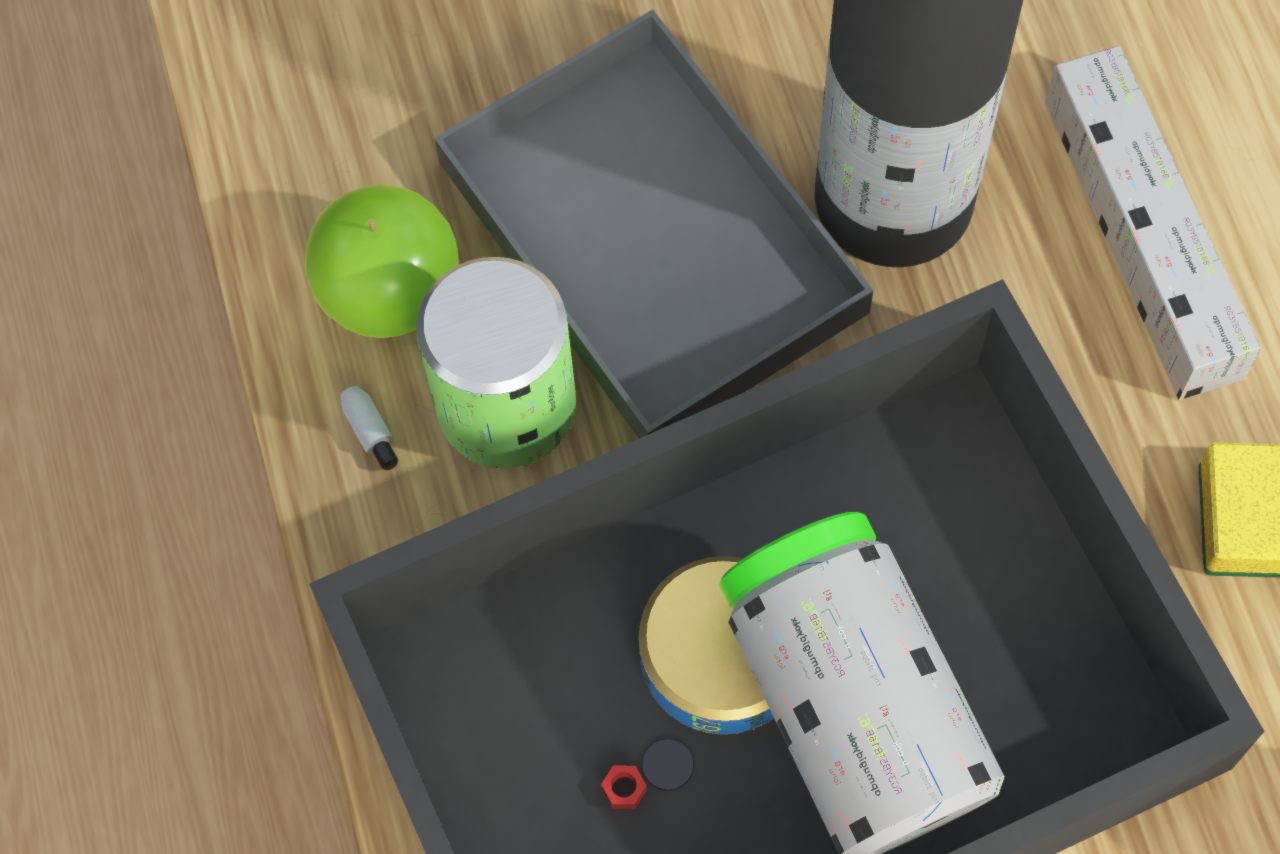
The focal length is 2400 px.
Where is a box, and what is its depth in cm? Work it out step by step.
Position in the image: (1151, 224)
Endpoints: (1077, 58), (1224, 385)
Apparent size = √((1224 − 1077)² + (385 − 58)²) = 359 px
Physical size ≈ 19.5 cm
Depth = focal length × physical size / apparent size = 2400 × 19.5 / 359 = 130.4 cm
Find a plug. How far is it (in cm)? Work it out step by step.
Position in the image: (369, 426)
Endpoints: (348, 388), (392, 468)
Apparent size = √((392 − 348)² + (468 − 388)²) = 91 px
Physical size ≈ 5.0 cm
Depth = focal length × physical size / apparent size = 2400 × 5.0 / 91 = 131.9 cm
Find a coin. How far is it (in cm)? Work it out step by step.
Position in the image: (667, 764)
Endpoints: (650, 783), (685, 747)
Apparent size = √((685 − 650)² + (783 − 747)²) = 50 px
Physical size ≈ 2.5 cm
Depth = focal length × physical size / apparent size = 2400 × 2.5 / 50 = 120.0 cm
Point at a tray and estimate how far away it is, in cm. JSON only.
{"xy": [654, 226], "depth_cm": 131.4}
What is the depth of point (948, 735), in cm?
109.7
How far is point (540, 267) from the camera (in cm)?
130.6
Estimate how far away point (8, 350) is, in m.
2.034
